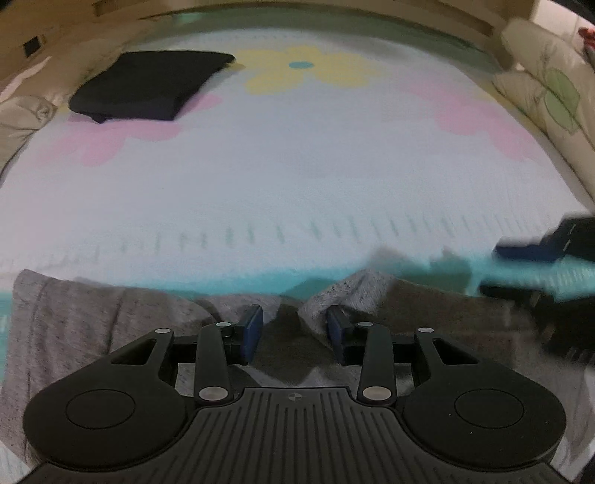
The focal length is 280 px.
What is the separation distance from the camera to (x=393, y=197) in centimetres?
27.8

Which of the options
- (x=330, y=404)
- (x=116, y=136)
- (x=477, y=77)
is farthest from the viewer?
(x=477, y=77)

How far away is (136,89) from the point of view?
0.35 meters

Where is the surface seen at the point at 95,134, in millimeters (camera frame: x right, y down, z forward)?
(-321, -186, 316)

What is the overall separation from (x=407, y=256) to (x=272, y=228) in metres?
0.12

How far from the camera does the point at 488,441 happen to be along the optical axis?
0.04 metres

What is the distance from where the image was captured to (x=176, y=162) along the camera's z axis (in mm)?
285

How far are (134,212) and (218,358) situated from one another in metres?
0.23

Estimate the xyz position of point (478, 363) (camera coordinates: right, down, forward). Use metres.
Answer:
(0.054, 0.033, 0.068)

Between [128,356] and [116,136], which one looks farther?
[116,136]

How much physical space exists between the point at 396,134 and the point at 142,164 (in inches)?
12.87

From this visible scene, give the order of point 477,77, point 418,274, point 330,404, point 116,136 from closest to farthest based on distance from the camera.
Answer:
point 330,404 → point 418,274 → point 116,136 → point 477,77

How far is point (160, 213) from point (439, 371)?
26.3 cm

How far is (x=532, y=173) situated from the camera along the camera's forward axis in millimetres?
337

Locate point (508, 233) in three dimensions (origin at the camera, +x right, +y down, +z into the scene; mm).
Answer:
(245, -25, 265)

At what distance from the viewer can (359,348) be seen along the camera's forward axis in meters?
0.10

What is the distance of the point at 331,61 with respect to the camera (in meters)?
0.45

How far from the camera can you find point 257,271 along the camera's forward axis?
224 millimetres

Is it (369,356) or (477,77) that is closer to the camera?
(369,356)

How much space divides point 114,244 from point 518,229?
452mm

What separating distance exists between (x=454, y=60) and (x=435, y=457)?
2.961 feet

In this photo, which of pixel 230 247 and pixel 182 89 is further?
pixel 182 89

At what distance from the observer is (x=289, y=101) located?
14.25 inches
